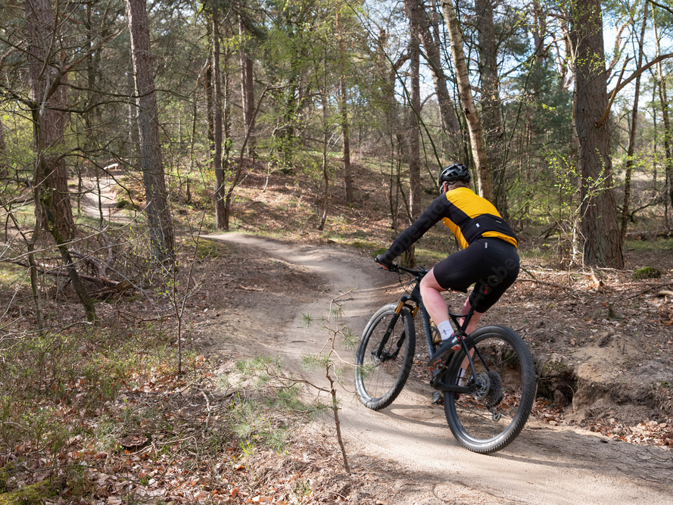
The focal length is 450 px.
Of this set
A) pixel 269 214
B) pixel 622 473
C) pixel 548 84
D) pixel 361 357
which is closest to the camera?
pixel 622 473

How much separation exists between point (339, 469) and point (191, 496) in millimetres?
1154

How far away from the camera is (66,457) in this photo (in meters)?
3.68

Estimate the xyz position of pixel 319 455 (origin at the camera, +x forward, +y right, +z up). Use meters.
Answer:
(3.80, -0.14, -1.72)

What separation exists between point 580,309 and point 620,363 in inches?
72.4

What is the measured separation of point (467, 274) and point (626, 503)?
6.47 feet

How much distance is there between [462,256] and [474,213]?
16.5 inches

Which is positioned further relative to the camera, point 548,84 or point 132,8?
point 548,84

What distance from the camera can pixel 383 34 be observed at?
1174 centimetres

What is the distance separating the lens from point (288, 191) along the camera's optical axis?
2736 centimetres

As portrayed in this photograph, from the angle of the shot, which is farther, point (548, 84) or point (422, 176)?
point (422, 176)

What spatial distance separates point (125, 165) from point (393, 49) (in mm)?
8347

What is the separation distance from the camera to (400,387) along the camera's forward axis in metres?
4.50

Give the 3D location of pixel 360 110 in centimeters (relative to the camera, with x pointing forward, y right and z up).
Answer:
(1789, 96, 565)

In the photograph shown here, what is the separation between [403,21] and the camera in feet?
40.5

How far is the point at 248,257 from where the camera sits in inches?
533

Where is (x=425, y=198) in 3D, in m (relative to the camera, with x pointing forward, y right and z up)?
(28.04, 5.57, 3.36)

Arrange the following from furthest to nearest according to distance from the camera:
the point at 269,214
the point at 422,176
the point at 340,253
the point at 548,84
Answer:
the point at 422,176 → the point at 269,214 → the point at 548,84 → the point at 340,253

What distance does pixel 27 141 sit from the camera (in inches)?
410

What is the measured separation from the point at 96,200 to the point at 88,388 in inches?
791

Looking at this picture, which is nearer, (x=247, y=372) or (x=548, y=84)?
(x=247, y=372)

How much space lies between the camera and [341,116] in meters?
18.8

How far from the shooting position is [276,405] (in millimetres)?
4391
